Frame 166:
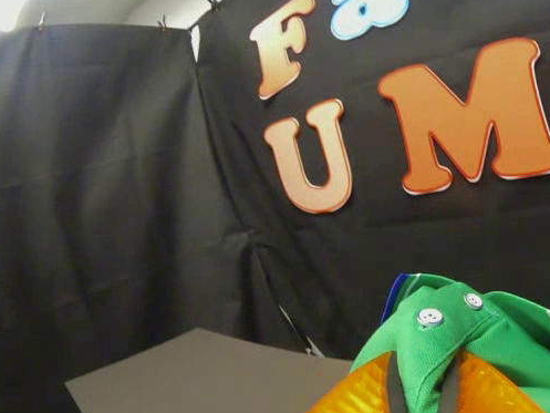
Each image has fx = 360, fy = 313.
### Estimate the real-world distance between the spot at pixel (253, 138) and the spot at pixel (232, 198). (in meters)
Around 0.26 meters

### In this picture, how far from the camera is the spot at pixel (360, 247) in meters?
Around 0.98 meters

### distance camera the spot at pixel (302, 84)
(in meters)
Around 1.02 meters

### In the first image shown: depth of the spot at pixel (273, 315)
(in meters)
Around 1.28 meters

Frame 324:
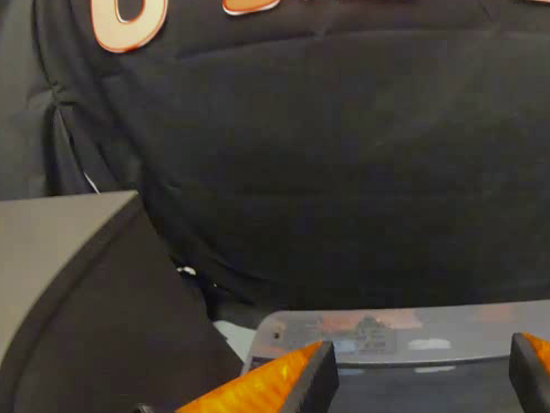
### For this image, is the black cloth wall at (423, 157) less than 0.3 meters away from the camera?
No

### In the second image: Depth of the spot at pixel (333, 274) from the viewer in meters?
Around 1.01 meters

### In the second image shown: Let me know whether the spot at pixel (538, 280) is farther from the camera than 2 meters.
No

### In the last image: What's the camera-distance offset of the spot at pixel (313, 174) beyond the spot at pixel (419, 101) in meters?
Around 0.21 meters

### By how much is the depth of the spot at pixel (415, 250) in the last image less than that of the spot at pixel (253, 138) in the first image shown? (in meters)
0.41 meters

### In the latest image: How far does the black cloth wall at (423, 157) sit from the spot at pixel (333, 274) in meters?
Around 0.50 meters

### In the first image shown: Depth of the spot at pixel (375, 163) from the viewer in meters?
Around 0.86 meters

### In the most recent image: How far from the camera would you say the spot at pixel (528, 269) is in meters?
Around 0.74 meters

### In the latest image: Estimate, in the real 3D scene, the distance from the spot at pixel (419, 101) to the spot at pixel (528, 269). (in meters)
Around 0.58 meters

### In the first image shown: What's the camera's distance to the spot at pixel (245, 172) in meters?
Around 1.32 meters

